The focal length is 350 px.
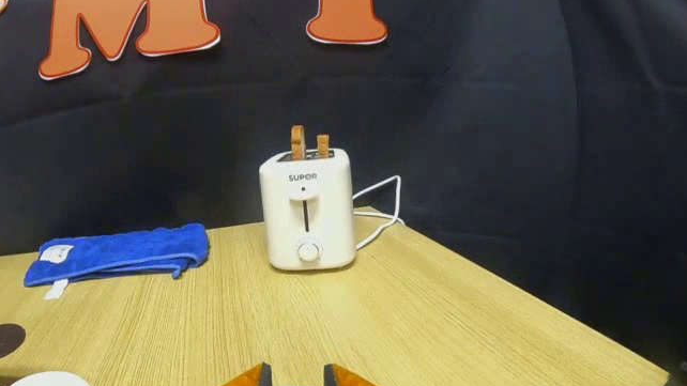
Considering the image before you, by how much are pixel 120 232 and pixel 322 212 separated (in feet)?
1.455

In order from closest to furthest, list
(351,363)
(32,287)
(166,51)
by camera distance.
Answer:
(351,363), (32,287), (166,51)

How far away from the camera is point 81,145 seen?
509 millimetres

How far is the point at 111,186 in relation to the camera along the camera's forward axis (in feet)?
1.814

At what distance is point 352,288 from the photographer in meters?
0.414

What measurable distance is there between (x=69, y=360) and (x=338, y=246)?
0.375 meters

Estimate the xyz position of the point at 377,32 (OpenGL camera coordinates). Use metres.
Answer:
(0.084, 0.389, -0.660)

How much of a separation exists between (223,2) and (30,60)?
0.414 meters

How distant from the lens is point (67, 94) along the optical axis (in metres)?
0.471

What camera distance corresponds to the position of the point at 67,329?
0.903 ft

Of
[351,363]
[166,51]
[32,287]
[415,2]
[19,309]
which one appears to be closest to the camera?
[351,363]

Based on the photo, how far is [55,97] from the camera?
46.0 cm

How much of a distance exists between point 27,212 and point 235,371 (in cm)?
62.9

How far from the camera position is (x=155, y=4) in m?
0.480

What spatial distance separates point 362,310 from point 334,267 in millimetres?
123

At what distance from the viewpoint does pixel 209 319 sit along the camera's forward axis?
33.6cm

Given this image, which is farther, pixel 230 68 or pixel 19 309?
pixel 230 68

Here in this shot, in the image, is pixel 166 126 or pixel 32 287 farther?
pixel 166 126

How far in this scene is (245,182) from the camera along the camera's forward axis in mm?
660

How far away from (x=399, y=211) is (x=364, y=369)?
0.583 metres

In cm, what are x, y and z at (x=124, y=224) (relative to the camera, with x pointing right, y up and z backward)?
(-43.4, -6.4, -58.0)

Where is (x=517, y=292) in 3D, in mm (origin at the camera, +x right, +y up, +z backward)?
(219, -131, -368)

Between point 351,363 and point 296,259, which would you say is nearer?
point 351,363
